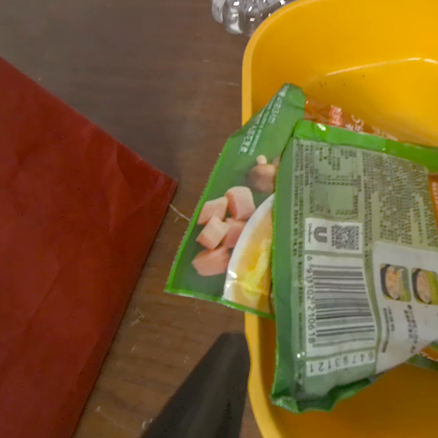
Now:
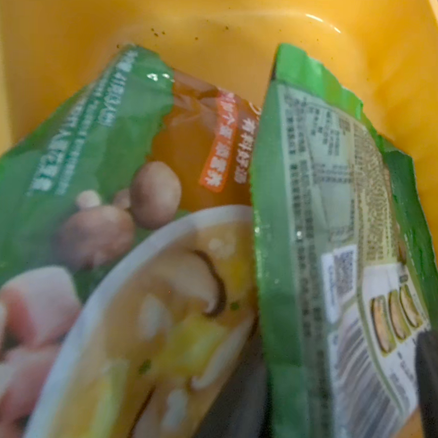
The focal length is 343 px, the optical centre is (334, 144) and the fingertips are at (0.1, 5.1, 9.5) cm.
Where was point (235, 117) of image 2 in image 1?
[340, 122]
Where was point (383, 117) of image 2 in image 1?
out of view
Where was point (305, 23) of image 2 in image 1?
[418, 61]
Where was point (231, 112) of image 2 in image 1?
[338, 119]
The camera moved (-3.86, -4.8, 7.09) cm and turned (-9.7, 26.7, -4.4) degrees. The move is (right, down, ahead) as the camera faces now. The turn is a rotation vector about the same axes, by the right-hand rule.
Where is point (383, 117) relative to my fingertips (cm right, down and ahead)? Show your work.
Match in image 1: out of view, so can't triangulate
Depth by eye: about 21.1 cm
Right of the camera = (x - centre x) * depth / focal length = (383 - 334) * 21.1 / 343 = 3.0 cm
Down from the camera = (y - centre y) * depth / focal length = (117 - 144) * 21.1 / 343 = -1.7 cm
Offset = (right, down, depth) - fingertips = (3.0, -1.7, 21.1) - (0.1, 5.1, 9.5) = (2.9, -6.8, 11.6) cm
Between the fingers? no
